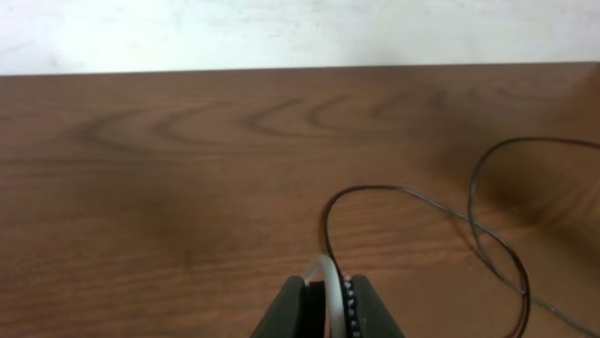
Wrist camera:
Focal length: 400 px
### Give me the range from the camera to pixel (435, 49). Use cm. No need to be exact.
I'd estimate 69 cm.

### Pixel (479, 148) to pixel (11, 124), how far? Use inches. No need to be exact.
I'd say 25 in.

